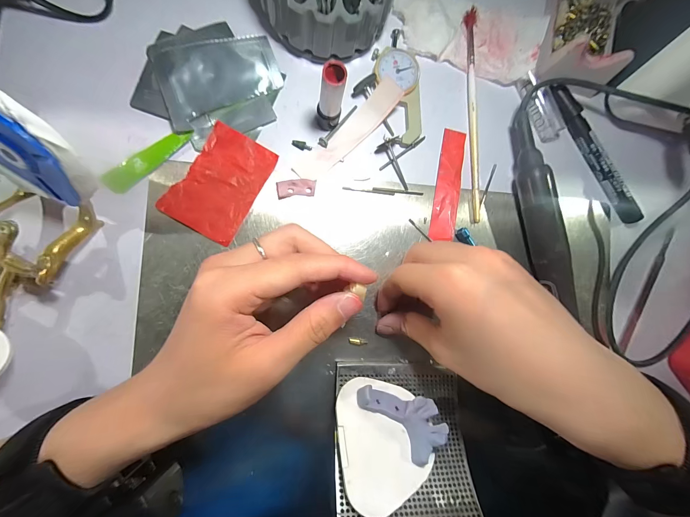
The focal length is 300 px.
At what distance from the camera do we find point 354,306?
0.568ft

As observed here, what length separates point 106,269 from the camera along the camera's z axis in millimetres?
220

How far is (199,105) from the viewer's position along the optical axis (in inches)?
8.92

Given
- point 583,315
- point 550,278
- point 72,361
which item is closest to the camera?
point 72,361

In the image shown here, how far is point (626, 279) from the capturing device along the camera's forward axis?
29.1 centimetres

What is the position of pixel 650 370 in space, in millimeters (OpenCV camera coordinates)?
(304, 112, 297)

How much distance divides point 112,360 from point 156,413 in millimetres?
93

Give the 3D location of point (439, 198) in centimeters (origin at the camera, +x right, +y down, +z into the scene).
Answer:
(8.0, -5.1, 25.3)

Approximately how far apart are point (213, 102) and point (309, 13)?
0.309 feet

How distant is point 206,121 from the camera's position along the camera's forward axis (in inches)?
9.08

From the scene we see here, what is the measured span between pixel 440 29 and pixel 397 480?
13.86 inches

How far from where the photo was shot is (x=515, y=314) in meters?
0.158

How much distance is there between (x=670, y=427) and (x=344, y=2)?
0.309m

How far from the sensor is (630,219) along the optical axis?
27.6 centimetres

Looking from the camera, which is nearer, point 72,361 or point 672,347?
point 72,361

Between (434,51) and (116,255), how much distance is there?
0.996 feet

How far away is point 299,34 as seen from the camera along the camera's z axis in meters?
0.224

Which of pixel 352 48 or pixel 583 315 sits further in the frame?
pixel 583 315

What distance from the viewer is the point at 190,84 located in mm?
226

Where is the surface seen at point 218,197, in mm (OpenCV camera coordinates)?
(-99, -47, 232)

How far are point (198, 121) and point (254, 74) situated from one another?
0.059m

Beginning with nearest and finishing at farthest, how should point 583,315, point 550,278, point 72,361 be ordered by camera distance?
point 72,361
point 550,278
point 583,315

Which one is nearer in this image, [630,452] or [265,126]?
[630,452]
